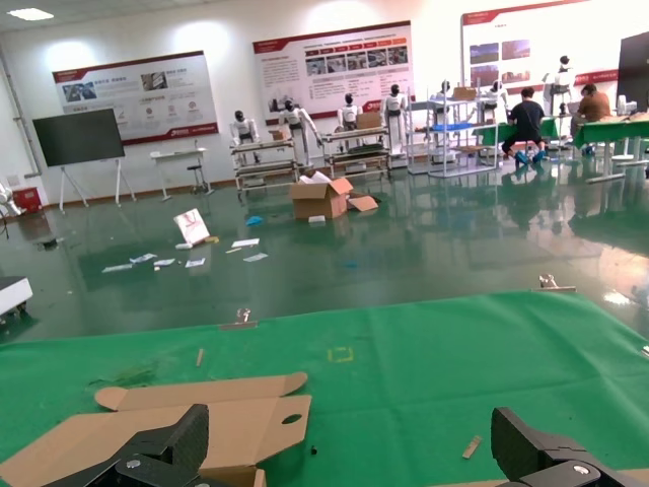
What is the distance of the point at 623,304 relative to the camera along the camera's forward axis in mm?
2209

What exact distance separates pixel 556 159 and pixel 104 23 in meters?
7.424

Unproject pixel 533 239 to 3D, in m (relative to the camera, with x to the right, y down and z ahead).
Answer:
(1.729, -0.050, 3.299)

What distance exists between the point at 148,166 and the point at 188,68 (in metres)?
1.749

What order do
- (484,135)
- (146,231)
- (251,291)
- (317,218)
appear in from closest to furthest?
(251,291)
(317,218)
(146,231)
(484,135)

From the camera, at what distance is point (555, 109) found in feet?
20.775

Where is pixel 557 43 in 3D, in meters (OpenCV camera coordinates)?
(3.631, -3.196, 6.188)

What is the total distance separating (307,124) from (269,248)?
12.284 feet

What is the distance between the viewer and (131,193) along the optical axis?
6734mm

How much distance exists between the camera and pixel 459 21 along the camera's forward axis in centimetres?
641.0

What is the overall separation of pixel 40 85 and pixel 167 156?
214.2 centimetres

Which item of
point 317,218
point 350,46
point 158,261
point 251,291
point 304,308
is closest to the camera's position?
point 304,308

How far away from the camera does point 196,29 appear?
625.9cm

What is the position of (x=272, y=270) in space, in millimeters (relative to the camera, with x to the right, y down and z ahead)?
(-442, 198, 3237)

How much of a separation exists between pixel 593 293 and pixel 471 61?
5238 millimetres

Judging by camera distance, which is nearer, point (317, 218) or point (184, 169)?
point (317, 218)

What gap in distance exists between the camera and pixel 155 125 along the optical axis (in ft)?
21.356

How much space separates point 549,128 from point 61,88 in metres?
7.590

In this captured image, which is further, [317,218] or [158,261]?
[317,218]

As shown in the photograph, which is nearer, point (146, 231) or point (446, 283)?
point (446, 283)

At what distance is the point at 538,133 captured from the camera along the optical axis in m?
5.521

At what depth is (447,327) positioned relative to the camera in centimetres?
66.1

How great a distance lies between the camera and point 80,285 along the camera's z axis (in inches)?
130.84
